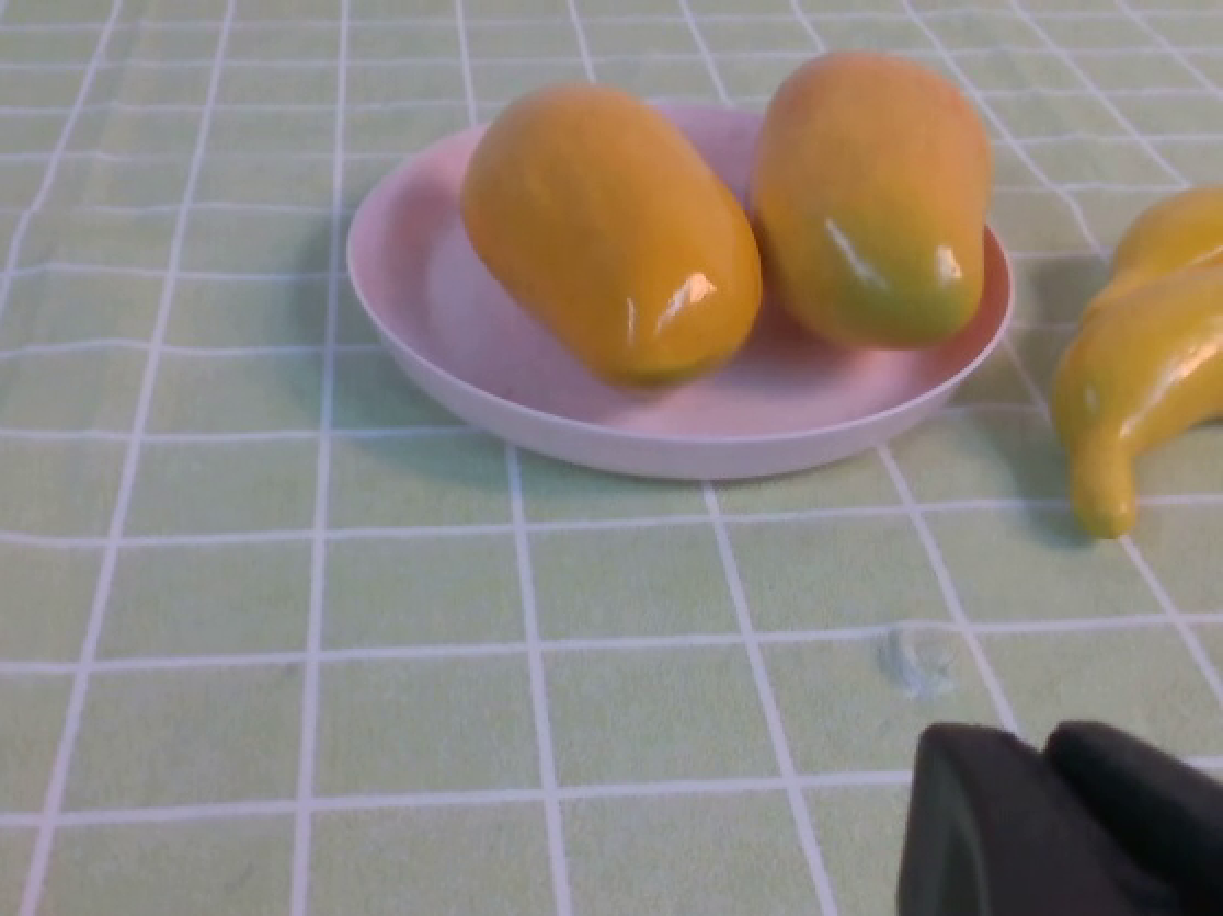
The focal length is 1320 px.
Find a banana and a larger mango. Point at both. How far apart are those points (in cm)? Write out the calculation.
Banana: pixel (1138, 378), depth ≈ 31.9 cm
Larger mango: pixel (601, 220), depth ≈ 33.0 cm
Difference in the image plane ≈ 13.4 cm
Depth difference = 33.0 - 31.9 = 1.1 cm
Total distance = sqrt(difference in the image plane^2 + depth difference^2) = sqrt(13.4^2 + 1.1^2) = 13.4 cm
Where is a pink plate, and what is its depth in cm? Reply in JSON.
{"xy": [796, 404], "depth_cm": 35.4}
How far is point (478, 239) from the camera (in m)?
0.362
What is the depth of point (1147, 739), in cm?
27.2
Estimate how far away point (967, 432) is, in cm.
34.9
